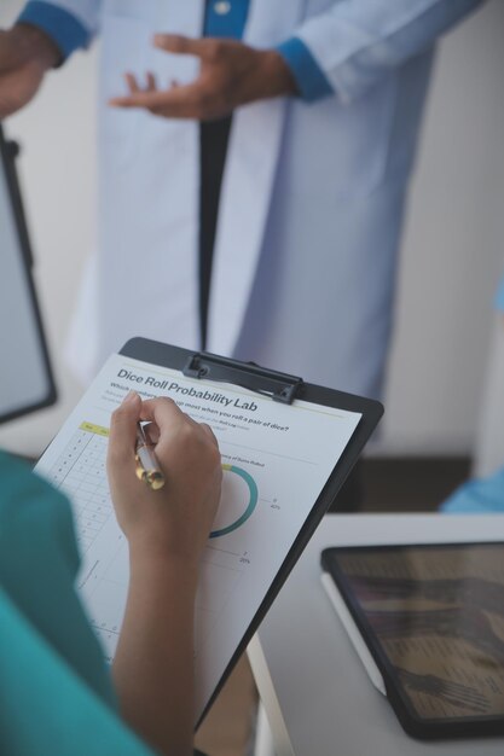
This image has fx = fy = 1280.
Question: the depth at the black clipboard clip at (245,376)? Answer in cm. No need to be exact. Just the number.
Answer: 103

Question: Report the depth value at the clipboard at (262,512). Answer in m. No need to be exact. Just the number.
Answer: 0.96

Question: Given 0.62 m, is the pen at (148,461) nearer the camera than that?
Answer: no

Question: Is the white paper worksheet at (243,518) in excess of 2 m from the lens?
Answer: no

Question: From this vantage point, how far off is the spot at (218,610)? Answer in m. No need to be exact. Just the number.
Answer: 0.92

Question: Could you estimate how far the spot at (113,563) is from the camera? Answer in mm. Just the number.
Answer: 942

